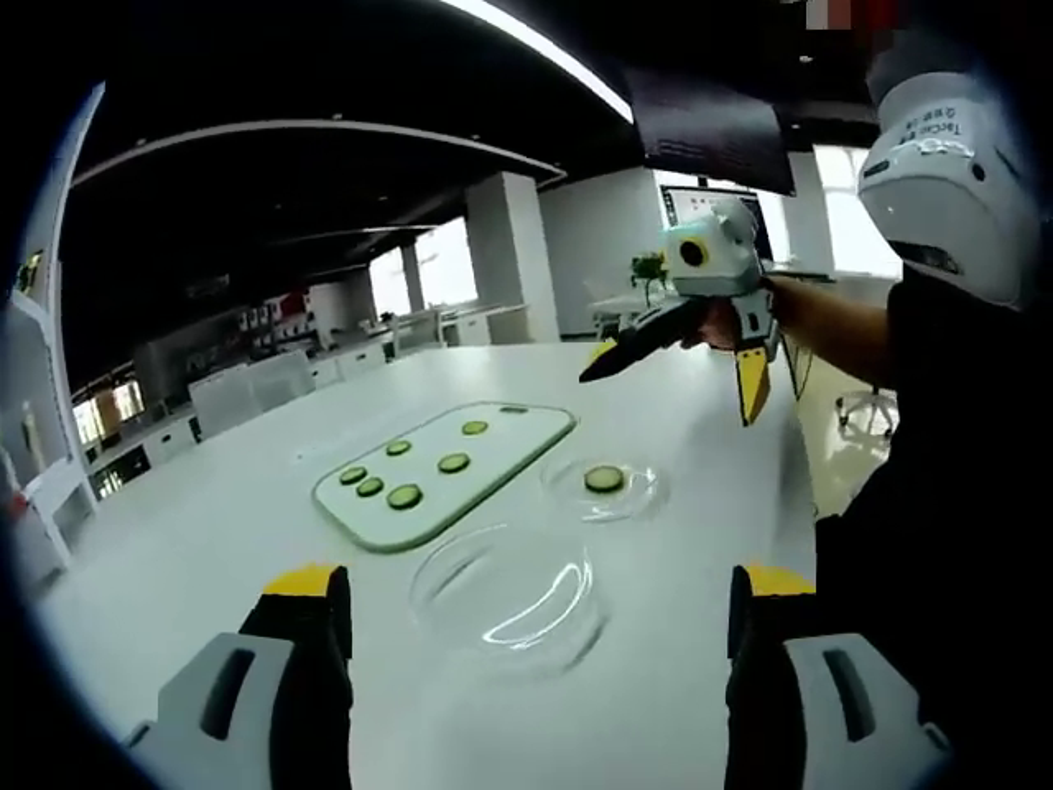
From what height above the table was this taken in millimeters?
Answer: 163
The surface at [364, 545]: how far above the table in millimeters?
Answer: 0
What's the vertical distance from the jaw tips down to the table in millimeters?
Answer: 77
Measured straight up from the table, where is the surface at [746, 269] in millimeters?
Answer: 166
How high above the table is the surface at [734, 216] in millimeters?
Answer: 212
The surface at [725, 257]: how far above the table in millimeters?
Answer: 176
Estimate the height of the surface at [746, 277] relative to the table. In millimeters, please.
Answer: 159
